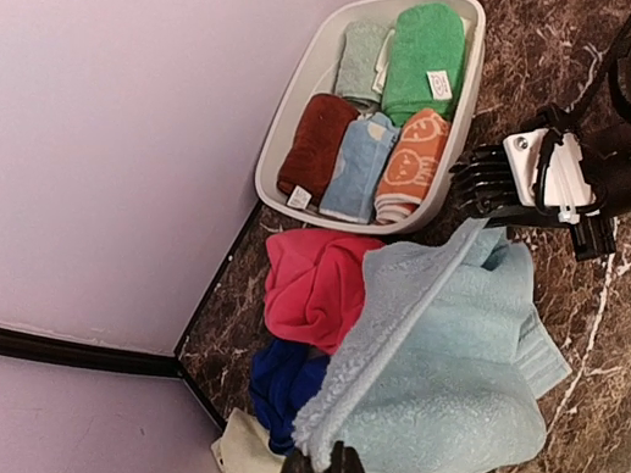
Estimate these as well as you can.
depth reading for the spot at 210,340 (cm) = 65
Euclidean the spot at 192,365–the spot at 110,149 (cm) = 38
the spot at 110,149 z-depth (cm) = 50
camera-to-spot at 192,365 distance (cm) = 66
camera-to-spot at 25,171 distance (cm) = 43
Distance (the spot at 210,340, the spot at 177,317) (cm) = 9
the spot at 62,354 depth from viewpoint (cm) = 54
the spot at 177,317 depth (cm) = 70
